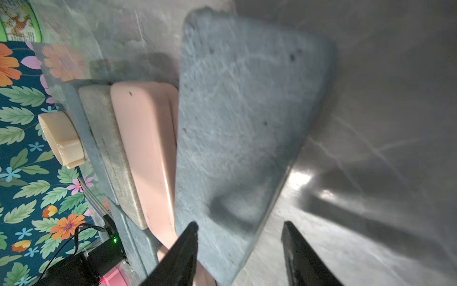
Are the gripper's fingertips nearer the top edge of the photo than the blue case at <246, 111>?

no

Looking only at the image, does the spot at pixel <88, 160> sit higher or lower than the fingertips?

higher

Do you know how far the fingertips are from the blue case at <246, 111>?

around 0.068 m

